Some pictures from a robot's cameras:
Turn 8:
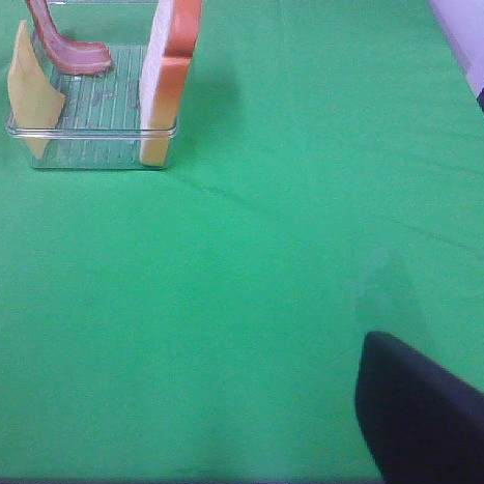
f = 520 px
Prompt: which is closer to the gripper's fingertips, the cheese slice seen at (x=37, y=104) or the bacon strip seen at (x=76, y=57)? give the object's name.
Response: the cheese slice

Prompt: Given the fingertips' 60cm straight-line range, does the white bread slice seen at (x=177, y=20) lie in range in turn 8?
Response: yes

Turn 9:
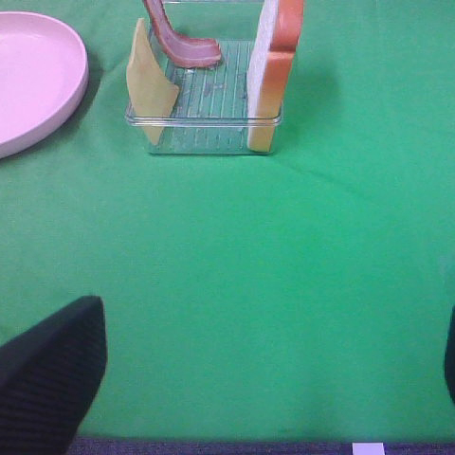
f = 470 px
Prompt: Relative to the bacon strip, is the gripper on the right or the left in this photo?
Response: right

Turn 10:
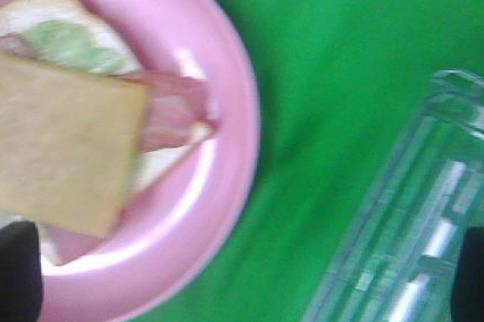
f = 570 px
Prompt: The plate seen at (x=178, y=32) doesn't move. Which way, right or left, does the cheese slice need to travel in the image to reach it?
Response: right

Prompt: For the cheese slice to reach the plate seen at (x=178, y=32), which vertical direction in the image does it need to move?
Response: up

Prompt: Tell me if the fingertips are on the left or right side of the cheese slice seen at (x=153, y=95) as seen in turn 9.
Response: right

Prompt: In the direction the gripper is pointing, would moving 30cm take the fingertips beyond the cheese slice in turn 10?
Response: yes

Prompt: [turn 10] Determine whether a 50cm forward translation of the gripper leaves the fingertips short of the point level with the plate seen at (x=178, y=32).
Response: no

